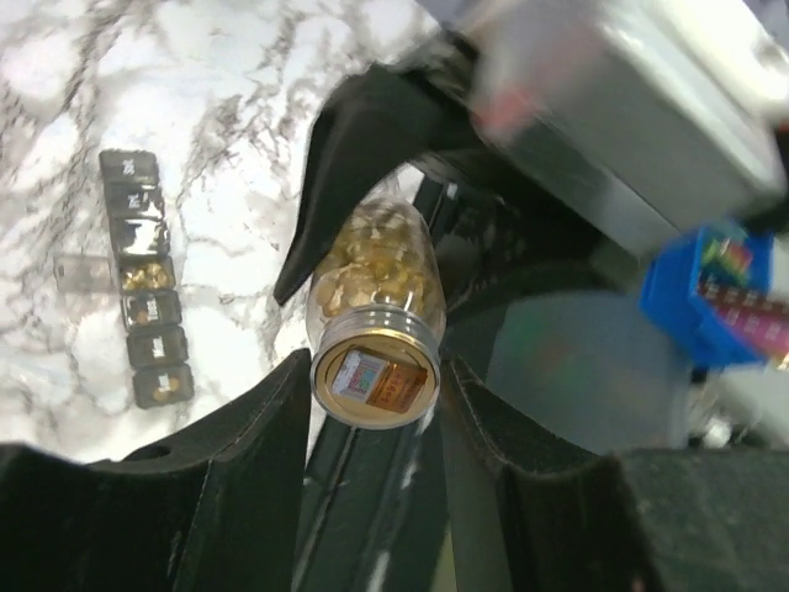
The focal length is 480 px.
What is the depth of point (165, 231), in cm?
37.5
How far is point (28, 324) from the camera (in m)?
0.333
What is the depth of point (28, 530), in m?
0.034
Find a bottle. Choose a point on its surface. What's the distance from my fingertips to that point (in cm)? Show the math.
Where the fingertips would meet: pixel (377, 362), depth ≈ 14.9 cm
Bottle: pixel (376, 307), depth ≈ 15.3 cm
Ahead = object depth − fingertip depth = 15.3 − 14.9 = 0.4 cm
Right of the fingertips ≈ 0.0 cm
Down from the fingertips ≈ -1.7 cm
Distance = √(ahead² + right² + down²) = √(0.4² + 0.0² + (-1.7)²) = 1.7 cm
